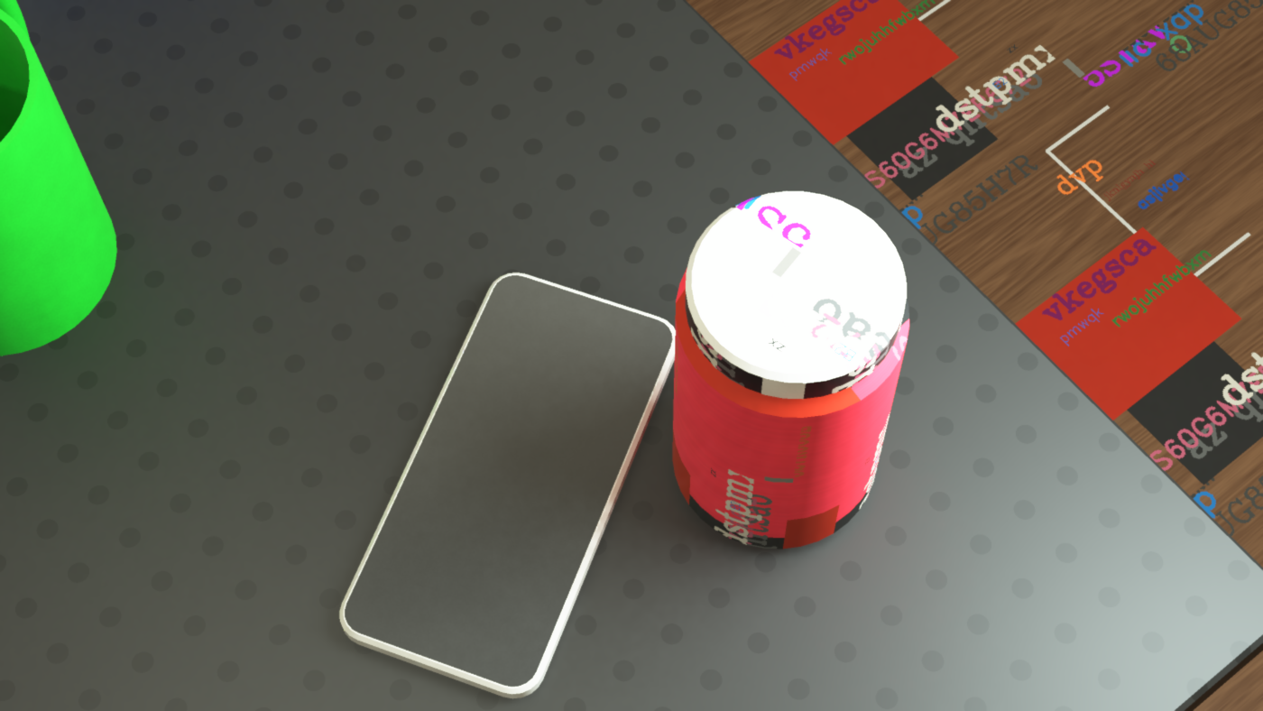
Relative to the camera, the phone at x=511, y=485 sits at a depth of 73.1 centimetres.
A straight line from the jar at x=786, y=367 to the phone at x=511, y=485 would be 15.6 centimetres long.
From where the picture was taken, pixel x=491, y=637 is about 70.4 centimetres away.
